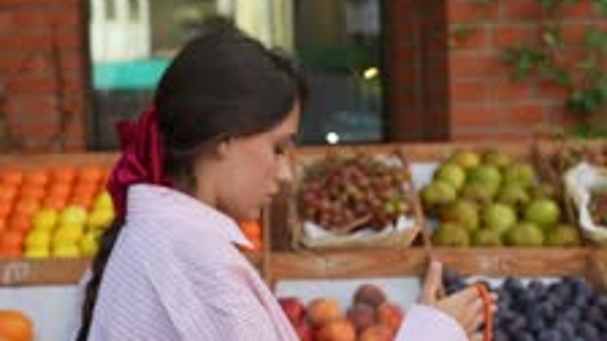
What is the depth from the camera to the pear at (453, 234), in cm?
351.0
